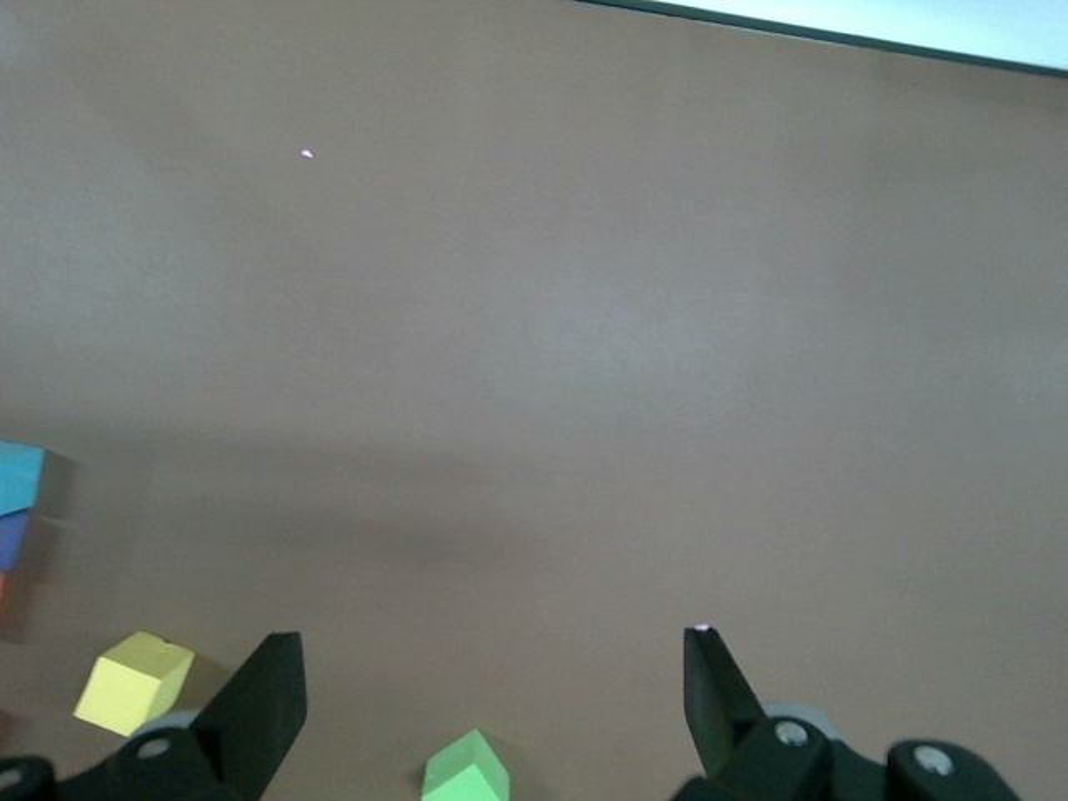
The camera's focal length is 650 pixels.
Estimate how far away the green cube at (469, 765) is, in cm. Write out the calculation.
True span ≈ 7.6 cm
Edges: (426, 765), (503, 765)
Apparent span = 503 - 426 = 77 px
Distance from the camera = focal length · true span / apparent span = 650 · 7.6 / 77 = 64.2 cm
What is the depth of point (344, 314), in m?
0.627
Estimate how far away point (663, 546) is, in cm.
64.5
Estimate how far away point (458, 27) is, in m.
0.618
